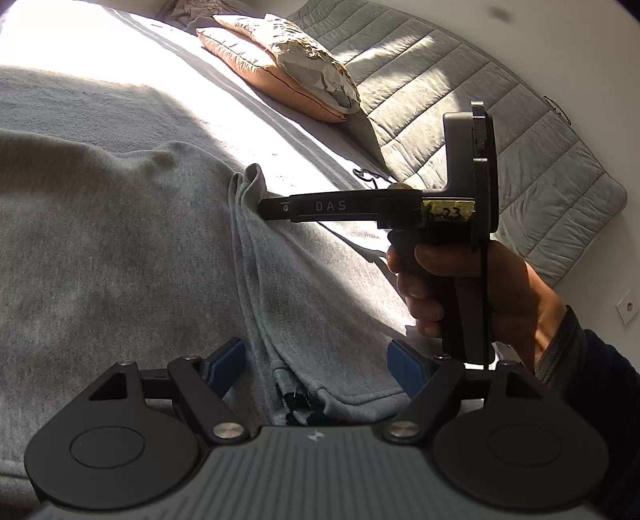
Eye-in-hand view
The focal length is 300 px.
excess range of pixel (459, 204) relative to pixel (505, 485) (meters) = 0.13
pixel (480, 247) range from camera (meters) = 0.17
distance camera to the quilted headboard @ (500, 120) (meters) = 0.73
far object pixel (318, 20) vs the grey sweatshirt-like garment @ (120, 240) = pixel (318, 20)
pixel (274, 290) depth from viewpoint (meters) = 0.18
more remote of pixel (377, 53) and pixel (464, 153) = pixel (377, 53)
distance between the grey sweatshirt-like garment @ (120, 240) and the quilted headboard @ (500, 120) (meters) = 1.03
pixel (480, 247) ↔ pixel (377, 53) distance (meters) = 1.17
